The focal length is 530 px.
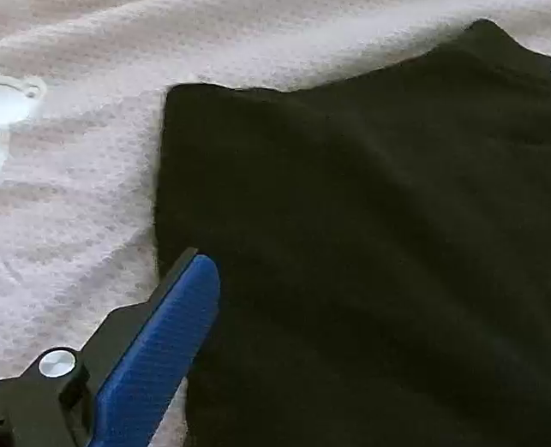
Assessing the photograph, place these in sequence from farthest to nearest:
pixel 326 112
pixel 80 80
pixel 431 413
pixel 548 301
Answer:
pixel 80 80 > pixel 326 112 > pixel 548 301 > pixel 431 413

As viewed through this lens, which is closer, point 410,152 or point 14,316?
point 14,316

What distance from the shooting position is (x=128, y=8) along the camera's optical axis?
25.2 cm

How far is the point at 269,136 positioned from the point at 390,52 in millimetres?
87

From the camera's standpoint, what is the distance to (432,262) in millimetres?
164

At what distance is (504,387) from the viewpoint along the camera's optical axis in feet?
0.43

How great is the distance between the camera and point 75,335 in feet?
0.54

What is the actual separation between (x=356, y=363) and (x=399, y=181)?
72mm

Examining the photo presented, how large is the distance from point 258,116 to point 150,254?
0.209ft

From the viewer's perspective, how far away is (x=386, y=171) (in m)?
0.19

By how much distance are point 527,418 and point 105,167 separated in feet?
0.56

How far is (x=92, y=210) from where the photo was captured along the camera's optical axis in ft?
0.64

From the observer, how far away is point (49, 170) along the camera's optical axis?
0.676 feet

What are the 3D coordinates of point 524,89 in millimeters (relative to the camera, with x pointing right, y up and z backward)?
(110, 58, -210)

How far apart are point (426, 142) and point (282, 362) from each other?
104 mm

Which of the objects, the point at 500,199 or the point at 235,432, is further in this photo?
the point at 500,199

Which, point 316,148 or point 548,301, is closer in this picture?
point 548,301

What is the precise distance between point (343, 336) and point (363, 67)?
0.14m

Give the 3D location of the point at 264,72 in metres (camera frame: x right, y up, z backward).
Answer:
(-0.006, 0.068, -0.233)

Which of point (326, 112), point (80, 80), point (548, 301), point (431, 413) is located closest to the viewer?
point (431, 413)

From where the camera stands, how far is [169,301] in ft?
0.32

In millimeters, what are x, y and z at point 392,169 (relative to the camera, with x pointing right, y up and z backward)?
(43, 20, -189)

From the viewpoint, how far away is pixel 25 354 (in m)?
0.16
